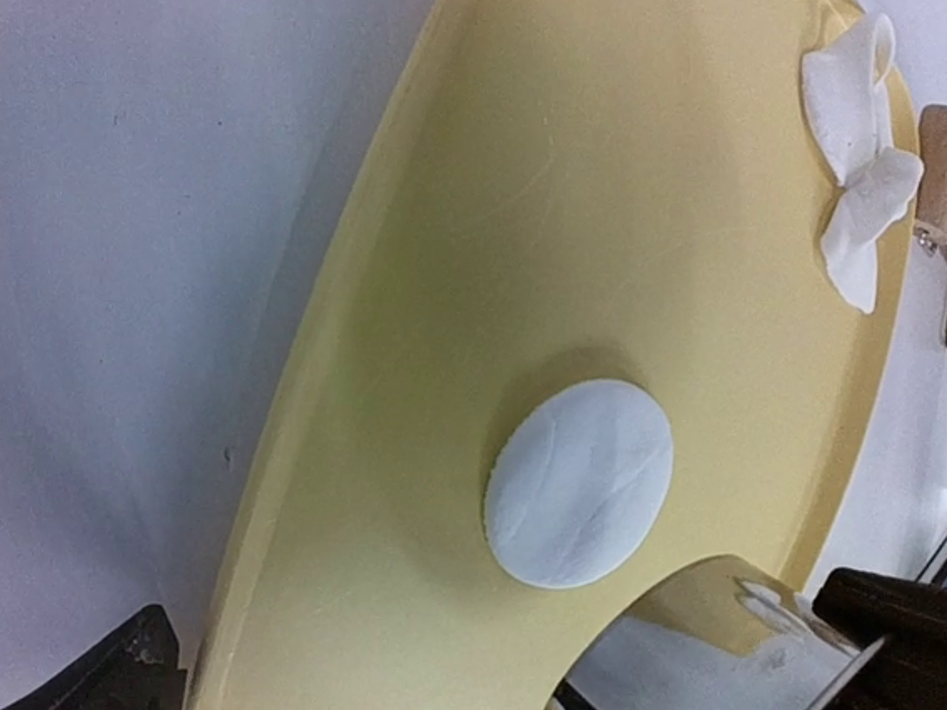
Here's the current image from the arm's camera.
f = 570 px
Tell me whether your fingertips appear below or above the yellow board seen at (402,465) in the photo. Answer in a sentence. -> In the photo, the fingertips are below the yellow board seen at (402,465).
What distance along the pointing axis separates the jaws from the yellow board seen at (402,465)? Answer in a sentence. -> To be level with the yellow board seen at (402,465), the gripper must still advance 3.0 cm.
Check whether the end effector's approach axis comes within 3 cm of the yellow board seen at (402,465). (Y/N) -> Y
